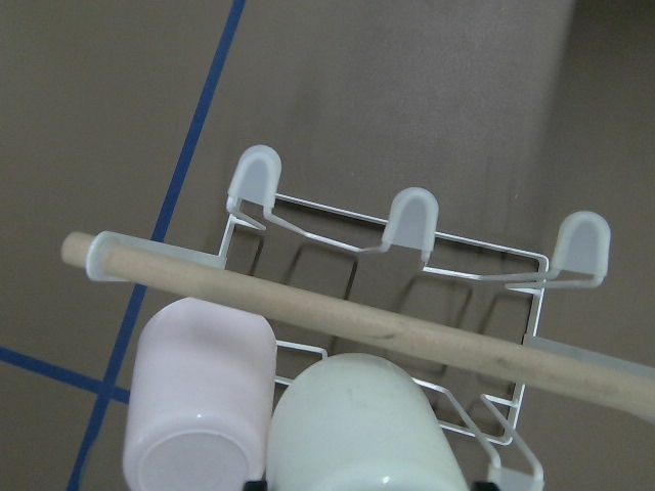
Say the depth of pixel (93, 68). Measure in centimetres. 38.2 centimetres.
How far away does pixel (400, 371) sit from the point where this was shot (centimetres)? 18.4 centimetres.
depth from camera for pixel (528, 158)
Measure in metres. 0.351 metres.
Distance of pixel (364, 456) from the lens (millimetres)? 132 millimetres.
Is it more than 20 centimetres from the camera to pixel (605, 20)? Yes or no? Yes.
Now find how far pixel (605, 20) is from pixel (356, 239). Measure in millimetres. 253 millimetres.
